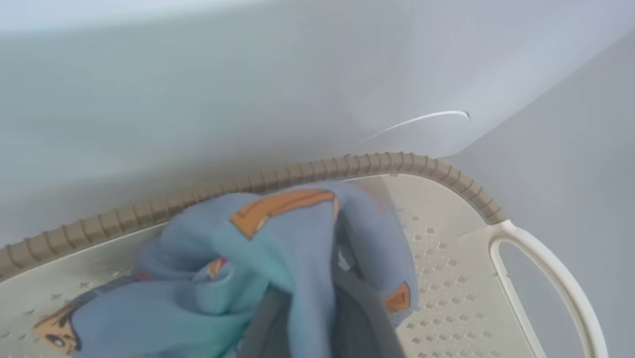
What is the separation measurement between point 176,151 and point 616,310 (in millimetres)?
449

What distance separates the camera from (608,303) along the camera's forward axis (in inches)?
14.45

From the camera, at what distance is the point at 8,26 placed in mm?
90

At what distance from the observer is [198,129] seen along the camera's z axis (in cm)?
14.6

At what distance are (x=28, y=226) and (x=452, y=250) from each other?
216 mm

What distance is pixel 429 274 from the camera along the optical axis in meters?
0.23

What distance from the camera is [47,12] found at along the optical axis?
9.1 cm

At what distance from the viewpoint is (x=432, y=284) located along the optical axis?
0.23m

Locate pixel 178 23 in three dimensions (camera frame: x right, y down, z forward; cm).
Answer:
(-4.0, -4.5, 10.4)

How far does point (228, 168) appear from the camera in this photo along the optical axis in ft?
0.59

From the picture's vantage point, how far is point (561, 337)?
34.0 centimetres

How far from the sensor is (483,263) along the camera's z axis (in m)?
0.20

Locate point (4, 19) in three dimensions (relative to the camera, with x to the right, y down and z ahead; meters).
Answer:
(-0.078, -0.039, 0.088)

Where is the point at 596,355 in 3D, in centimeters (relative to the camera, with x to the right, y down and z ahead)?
(12.5, 7.9, 15.9)
